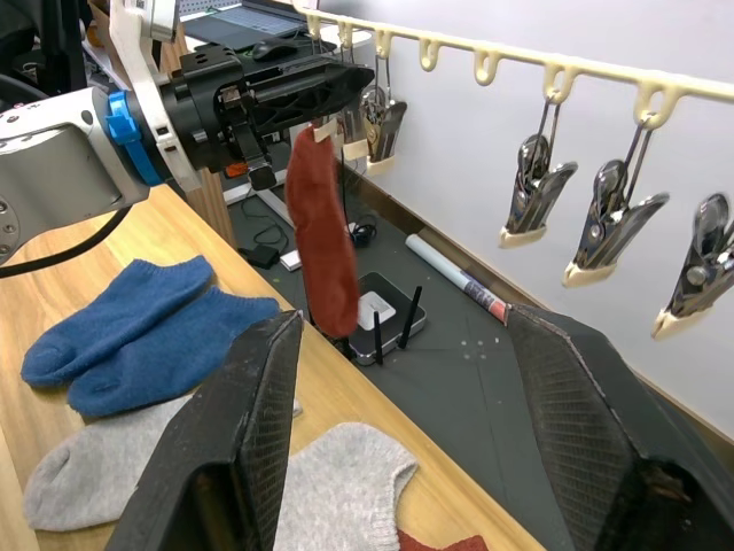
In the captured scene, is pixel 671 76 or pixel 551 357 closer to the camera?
pixel 551 357

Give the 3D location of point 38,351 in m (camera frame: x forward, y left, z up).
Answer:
(0.359, 0.266, -0.063)

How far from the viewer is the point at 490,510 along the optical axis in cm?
28.5

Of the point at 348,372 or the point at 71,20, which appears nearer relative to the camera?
the point at 348,372

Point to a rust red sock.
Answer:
(322, 230)

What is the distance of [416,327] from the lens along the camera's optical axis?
1.18 meters

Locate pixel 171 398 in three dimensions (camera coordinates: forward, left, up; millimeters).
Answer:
(340, 150, -95)

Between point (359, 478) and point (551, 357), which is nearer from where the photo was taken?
point (551, 357)

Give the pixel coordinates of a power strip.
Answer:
(276,208)

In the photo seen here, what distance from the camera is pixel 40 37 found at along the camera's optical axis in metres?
1.01

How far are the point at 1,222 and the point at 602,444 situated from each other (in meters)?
0.26

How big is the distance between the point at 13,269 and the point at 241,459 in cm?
27.9

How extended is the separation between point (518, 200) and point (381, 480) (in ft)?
0.64

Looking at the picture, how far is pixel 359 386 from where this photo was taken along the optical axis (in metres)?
0.35

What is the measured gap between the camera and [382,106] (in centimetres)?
26.0

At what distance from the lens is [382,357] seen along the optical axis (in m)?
1.11

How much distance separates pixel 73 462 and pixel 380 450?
204mm

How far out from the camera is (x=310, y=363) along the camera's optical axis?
1.206 ft

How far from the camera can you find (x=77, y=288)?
431 mm
